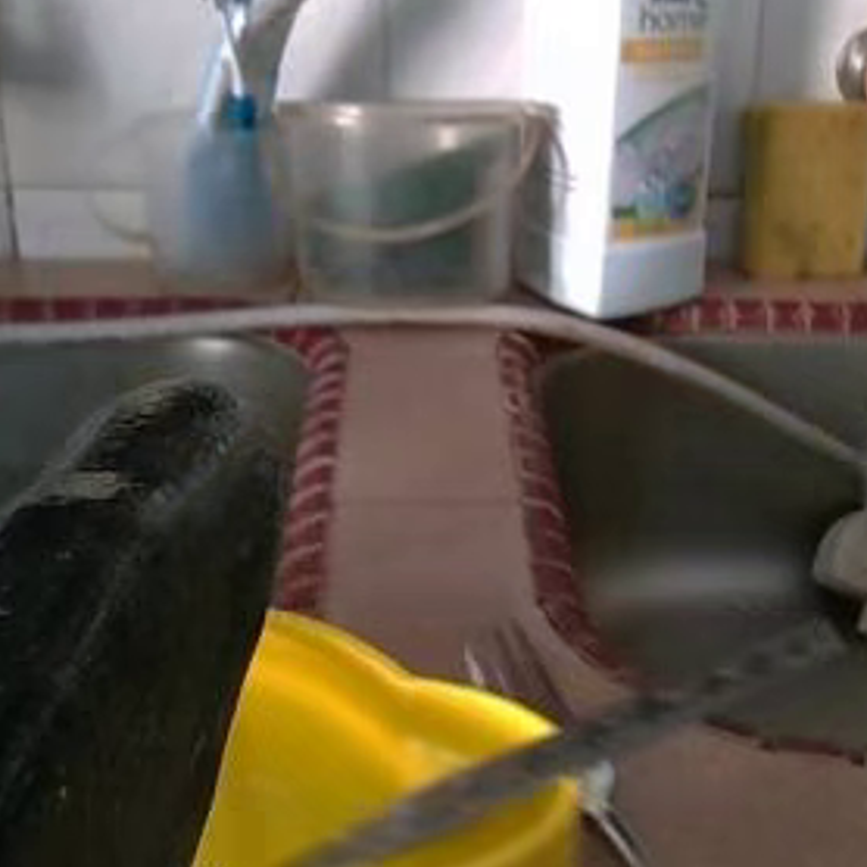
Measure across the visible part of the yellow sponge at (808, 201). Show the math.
Actual size ≈ 8.9 cm
Edges: (807, 277), (811, 105)
Apparent size = √((811 - 807)² + (277 - 105)²) = 172 px
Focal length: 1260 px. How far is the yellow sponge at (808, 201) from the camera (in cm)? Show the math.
Depth = focal length · actual size / apparent size = 1260 · 8.9 / 172 = 65.2 cm
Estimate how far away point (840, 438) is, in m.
0.632
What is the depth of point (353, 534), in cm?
40.0
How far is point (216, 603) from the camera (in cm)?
8.7
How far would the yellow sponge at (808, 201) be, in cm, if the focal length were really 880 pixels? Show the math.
Depth = focal length · actual size / apparent size = 880 · 8.9 / 172 = 45.5 cm
